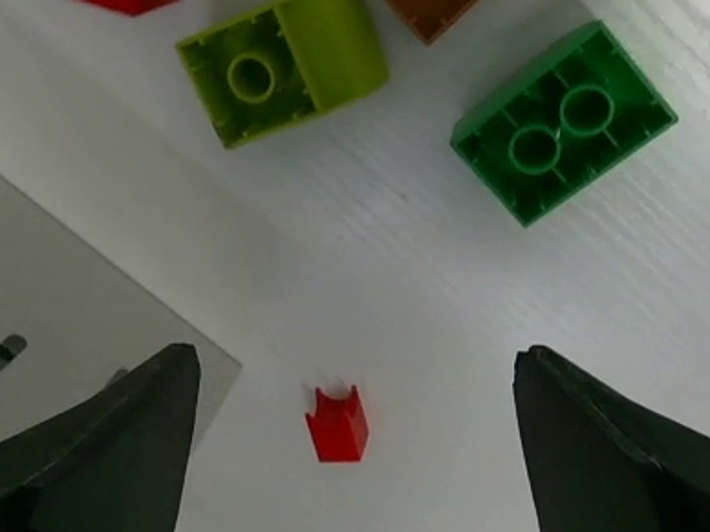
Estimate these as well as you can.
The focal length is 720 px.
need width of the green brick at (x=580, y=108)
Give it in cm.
~4.7 cm
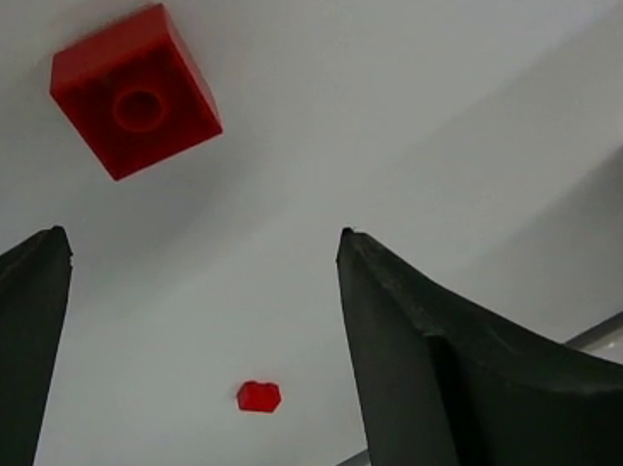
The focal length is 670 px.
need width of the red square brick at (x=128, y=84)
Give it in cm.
~3.3 cm
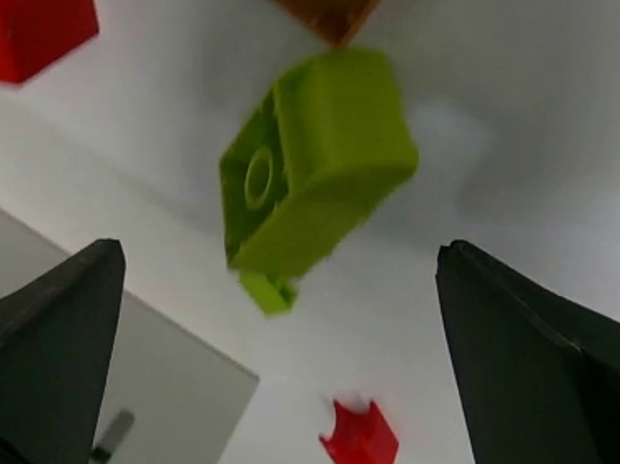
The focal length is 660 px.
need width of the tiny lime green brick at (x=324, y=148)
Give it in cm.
~3.6 cm
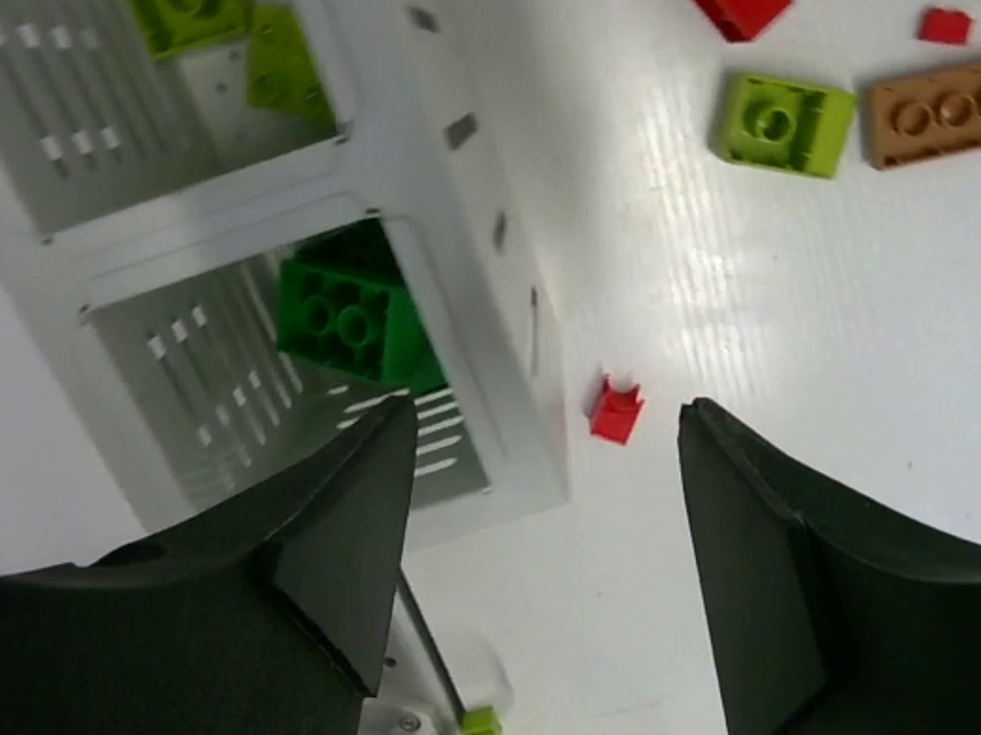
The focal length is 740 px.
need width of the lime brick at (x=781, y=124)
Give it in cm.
~3.1 cm
